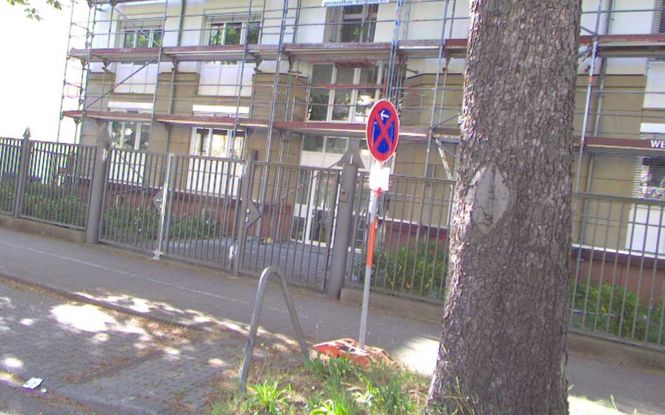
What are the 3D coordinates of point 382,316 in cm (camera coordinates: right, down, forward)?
(67, 147, 777)

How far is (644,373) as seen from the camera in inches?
264

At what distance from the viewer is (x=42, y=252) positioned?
912 cm

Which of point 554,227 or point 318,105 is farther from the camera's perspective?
point 318,105

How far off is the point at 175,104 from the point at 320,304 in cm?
1150

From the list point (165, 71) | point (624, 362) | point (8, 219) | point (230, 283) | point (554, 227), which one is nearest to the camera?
point (554, 227)

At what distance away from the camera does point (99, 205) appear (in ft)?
34.9

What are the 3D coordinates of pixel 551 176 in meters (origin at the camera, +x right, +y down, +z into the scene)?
(1.25, -0.17, 3.33)

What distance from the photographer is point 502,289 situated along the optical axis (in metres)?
3.34

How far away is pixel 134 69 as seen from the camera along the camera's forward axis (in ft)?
60.3

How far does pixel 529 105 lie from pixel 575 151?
379 mm

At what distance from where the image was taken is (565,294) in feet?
11.1

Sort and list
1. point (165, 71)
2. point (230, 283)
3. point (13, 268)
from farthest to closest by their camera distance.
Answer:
point (165, 71), point (230, 283), point (13, 268)

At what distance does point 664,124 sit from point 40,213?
44.6 feet

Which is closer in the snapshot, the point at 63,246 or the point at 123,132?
the point at 63,246

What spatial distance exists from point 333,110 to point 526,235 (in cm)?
1292

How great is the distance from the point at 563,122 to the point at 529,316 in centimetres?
110

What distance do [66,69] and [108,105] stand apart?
33.5 feet

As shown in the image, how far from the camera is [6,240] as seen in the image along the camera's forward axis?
9951 mm

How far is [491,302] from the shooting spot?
3354 millimetres

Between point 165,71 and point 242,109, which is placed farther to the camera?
point 165,71

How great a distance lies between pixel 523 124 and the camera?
3326 millimetres

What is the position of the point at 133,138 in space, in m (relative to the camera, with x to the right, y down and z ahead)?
(-7.48, -2.49, 19.83)
